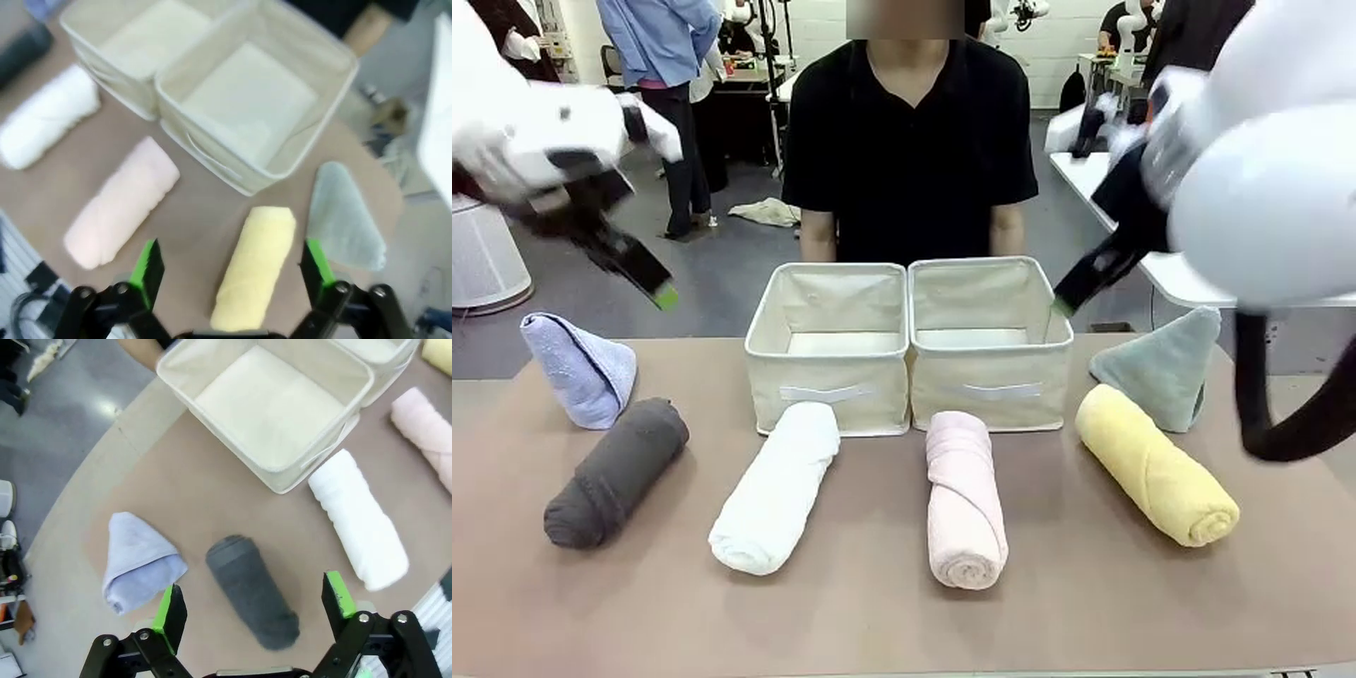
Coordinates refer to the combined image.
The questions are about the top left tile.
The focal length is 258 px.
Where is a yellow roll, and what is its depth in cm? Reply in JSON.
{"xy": [256, 268], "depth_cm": 36.6}
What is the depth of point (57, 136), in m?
0.379
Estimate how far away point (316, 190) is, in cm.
46.9
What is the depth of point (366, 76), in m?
1.734
